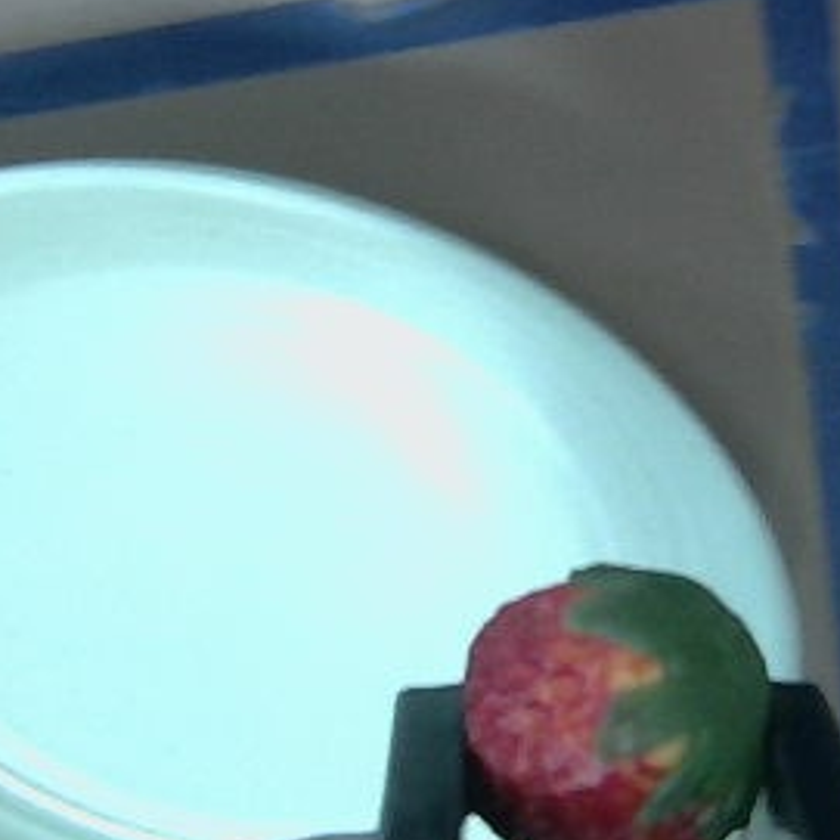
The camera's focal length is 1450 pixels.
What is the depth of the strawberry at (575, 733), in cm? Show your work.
Physical span ≈ 2.7 cm
Endpoints: (466, 733), (760, 733)
Span in the image = 760 − 466 = 294 px
Distance from the camera = focal length × physical span ÷ span in the image = 1450 × 2.7 ÷ 294 = 13.3 cm
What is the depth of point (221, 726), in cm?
28.5
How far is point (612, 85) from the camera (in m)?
0.206
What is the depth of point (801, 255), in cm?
22.1
